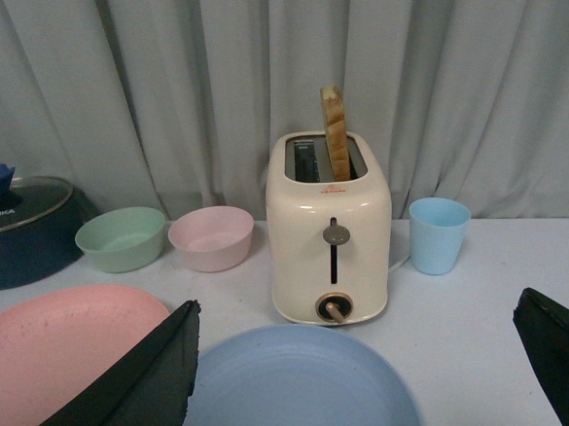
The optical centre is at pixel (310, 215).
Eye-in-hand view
To reach the blue cup, what x, y, z offset in m should be added to the fingertip position? Axes are the camera's: x right, y down, z forward.
(0.153, 0.015, 0.385)
